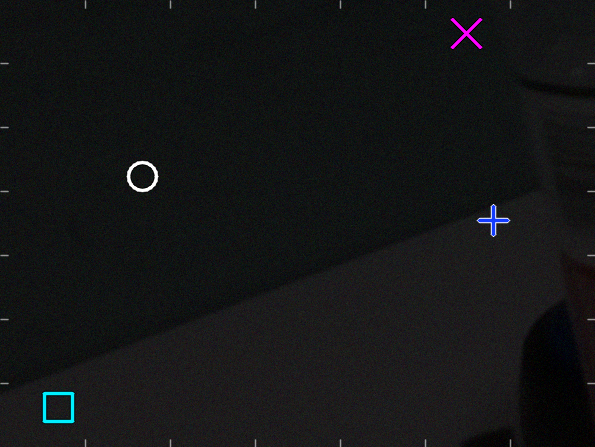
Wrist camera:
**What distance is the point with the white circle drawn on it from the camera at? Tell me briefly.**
Estimated at 526 mm.

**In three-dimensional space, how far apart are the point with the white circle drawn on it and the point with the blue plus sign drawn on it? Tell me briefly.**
143 mm or so.

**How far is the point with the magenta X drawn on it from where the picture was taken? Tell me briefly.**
Roughly 555 mm.

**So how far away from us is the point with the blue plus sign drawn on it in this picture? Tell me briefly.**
560 mm, roughly.

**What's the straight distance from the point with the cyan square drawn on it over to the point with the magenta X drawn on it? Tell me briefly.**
About 214 mm.

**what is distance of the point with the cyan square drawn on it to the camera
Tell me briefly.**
Somewhere near 499 mm.

